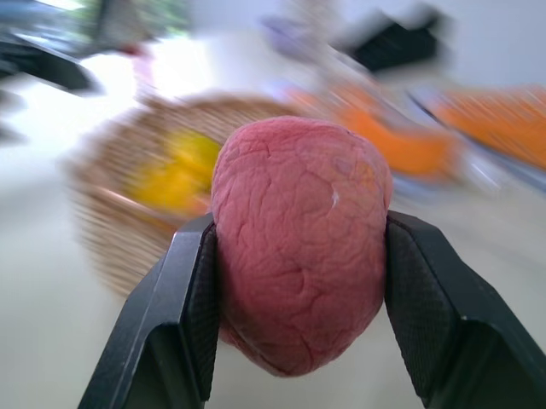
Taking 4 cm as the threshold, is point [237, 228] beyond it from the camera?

Yes.

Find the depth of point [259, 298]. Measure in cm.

Around 7.3 cm.

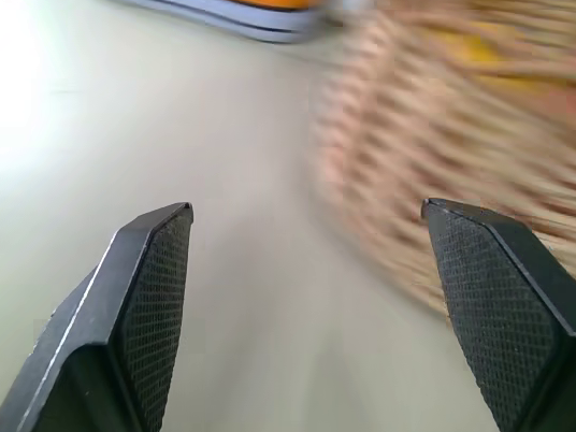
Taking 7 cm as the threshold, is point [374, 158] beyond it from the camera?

Yes.

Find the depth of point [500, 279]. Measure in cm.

Around 7.3 cm.

